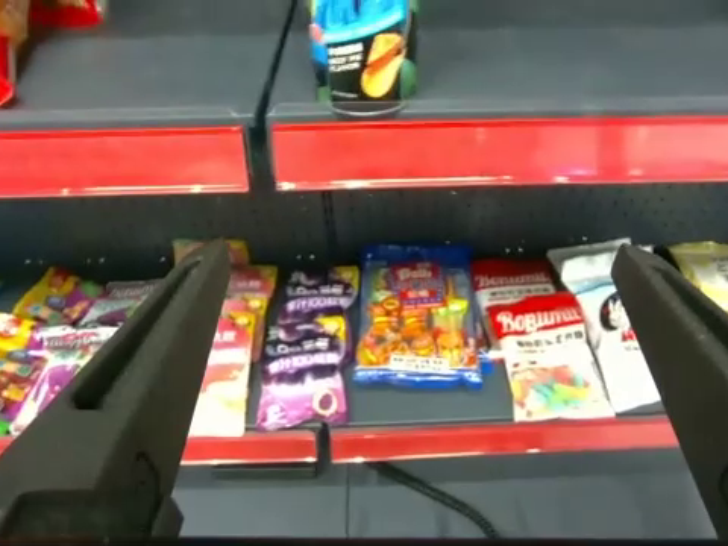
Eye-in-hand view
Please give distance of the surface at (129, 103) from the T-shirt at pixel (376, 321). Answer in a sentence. I can't see the T-shirt here.
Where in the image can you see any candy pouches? (419, 325)
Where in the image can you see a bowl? I can't spot any bowl.
